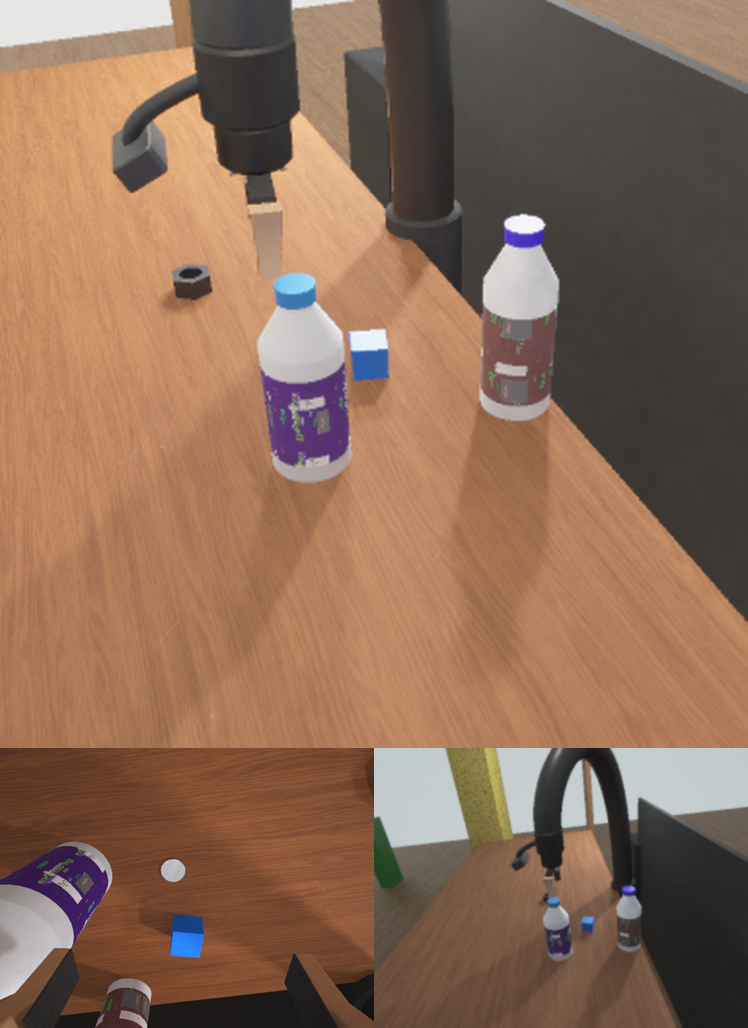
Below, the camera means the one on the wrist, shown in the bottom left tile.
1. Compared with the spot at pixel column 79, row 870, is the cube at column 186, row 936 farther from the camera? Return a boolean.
True
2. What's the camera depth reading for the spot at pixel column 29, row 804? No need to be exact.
~204 millimeters.
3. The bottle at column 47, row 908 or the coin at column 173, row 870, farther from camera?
The coin.
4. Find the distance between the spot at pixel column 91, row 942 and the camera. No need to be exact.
~275 millimeters.
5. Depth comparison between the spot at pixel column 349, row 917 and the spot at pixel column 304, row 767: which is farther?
The spot at pixel column 349, row 917.
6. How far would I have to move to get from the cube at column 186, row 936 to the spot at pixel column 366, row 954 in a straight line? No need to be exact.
~245 millimeters.
